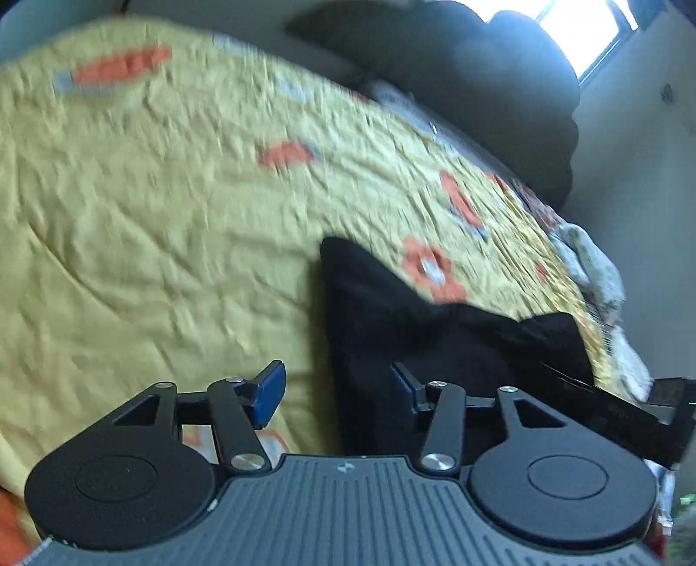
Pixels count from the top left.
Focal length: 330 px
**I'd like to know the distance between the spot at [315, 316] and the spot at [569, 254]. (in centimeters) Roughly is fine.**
approximately 113 cm

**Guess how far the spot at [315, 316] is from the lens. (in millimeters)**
approximately 221 mm

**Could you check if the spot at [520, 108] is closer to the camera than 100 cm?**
no

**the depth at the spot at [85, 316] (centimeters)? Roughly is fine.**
approximately 13 cm

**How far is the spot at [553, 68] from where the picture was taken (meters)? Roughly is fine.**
approximately 1.12 m

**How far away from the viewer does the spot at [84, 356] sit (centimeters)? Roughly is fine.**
approximately 12 cm

